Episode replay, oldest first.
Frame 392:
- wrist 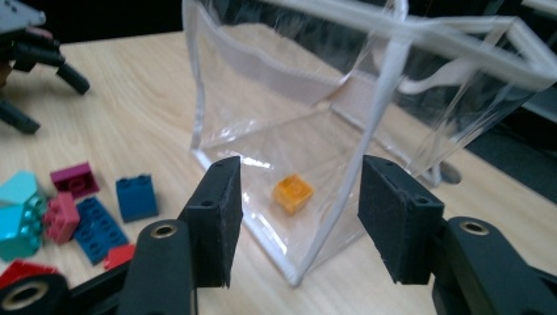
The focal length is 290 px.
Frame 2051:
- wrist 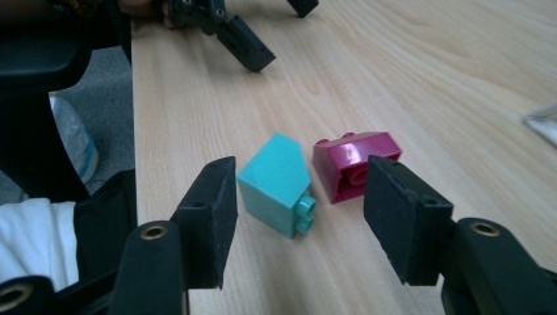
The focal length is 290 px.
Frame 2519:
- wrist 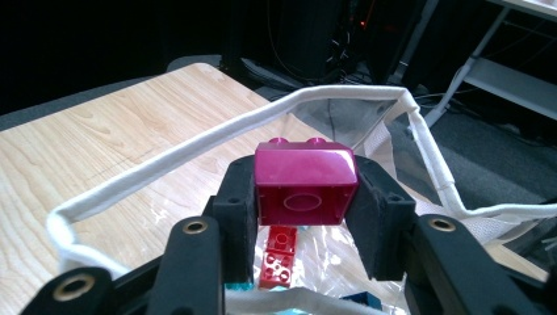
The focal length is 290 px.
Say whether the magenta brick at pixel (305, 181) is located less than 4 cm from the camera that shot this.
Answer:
no
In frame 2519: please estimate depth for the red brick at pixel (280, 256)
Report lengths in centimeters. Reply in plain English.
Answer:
The distance between the lens and the red brick at pixel (280, 256) is 29.7 cm.
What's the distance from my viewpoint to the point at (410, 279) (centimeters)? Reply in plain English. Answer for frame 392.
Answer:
The distance from the camera to the point at (410, 279) is 7.5 cm.
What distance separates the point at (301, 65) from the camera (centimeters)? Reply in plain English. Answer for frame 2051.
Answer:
The point at (301, 65) appears at a camera distance of 22.7 cm.
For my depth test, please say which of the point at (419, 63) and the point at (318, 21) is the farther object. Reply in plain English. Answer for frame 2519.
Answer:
Looking at the point at (419, 63) and the point at (318, 21), the one further back is the point at (419, 63).
